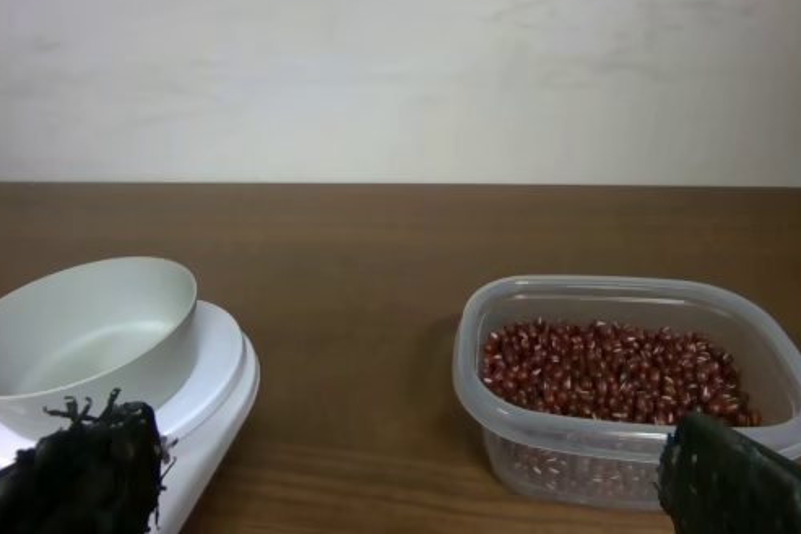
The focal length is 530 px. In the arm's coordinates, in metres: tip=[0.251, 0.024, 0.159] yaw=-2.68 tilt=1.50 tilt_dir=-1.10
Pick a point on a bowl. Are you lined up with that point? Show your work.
Bowl: pixel (67, 340)
Where the gripper would land if it went straight down: below the image
Gap right in the image ≈ -0.226 m
Gap up in the image ≈ 0.185 m
Image right, in the arm's axes = (cos(yaw), sin(yaw)) = (cos(-2.68), sin(-2.68)) = (-0.895, -0.445)
Image up, in the arm's axes = (-sin(yaw), cos(yaw)) = (0.445, -0.895)
Move = gap right * image right + gap up * image up = -0.226 * (-0.895, -0.445) + 0.185 * (0.445, -0.895) = (0.285, -0.065) m
New position = tip + move = (0.251, 0.024) + (0.285, -0.065) = (0.536, -0.041) m
Length of the move = sqrt(0.285^2 + (-0.065)^2) = 0.292 m
Lined up (within 0.02 m)? 0.292 >= 0.02, so no
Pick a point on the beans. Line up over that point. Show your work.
Beans: pixel (610, 367)
Where the gripper would land if it went straight down: below the image
Gap right in the image ≈ 0.091 m
Gap up in the image ≈ 0.146 m
Image right, in the arm's axes = (cos(yaw), sin(yaw)) = (cos(-2.68), sin(-2.68)) = (-0.895, -0.445)
Image up, in the arm's axes = (-sin(yaw), cos(yaw)) = (0.445, -0.895)
Move = gap right * image right + gap up * image up = 0.091 * (-0.895, -0.445) + 0.146 * (0.445, -0.895) = (-0.016, -0.171) m
New position = tip + move = (0.251, 0.024) + (-0.016, -0.171) = (0.235, -0.147) m
Length of the move = sqrt((-0.016)^2 + (-0.171)^2) = 0.172 m
Already lined up (within 0.02 m)? 0.172 >= 0.02, so no
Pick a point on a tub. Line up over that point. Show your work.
Tub: pixel (637, 301)
Where the gripper would land if it went straight down: below the image
Gap right in the image ≈ 0.117 m
Gap up in the image ≈ 0.183 m
Image right, in the arm's axes = (cos(yaw), sin(yaw)) = (cos(-2.68), sin(-2.68)) = (-0.895, -0.445)
Image up, in the arm's axes = (-sin(yaw), cos(yaw)) = (0.445, -0.895)
Move = gap right * image right + gap up * image up = 0.117 * (-0.895, -0.445) + 0.183 * (0.445, -0.895) = (-0.023, -0.216) m
New position = tip + move = (0.251, 0.024) + (-0.023, -0.216) = (0.228, -0.192) m
Length of the move = sqrt((-0.023)^2 + (-0.216)^2) = 0.217 m
Already lined up (within 0.02 m)? 0.217 >= 0.02, so no
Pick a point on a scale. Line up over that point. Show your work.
Scale: pixel (213, 396)
Where the gripper would land if it went straight down: below the image
Gap right in the image ≈ -0.123 m
Gap up in the image ≈ 0.145 m
Image right, in the arm's axes = (cos(yaw), sin(yaw)) = (cos(-2.68), sin(-2.68)) = (-0.895, -0.445)
Image up, in the arm's axes = (-sin(yaw), cos(yaw)) = (0.445, -0.895)
Move = gap right * image right + gap up * image up = -0.123 * (-0.895, -0.445) + 0.145 * (0.445, -0.895) = (0.175, -0.075) m
New position = tip + move = (0.251, 0.024) + (0.175, -0.075) = (0.426, -0.051) m
Length of the move = sqrt(0.175^2 + (-0.075)^2) = 0.190 m
Already lined up (within 0.02 m)? 0.190 >= 0.02, so no
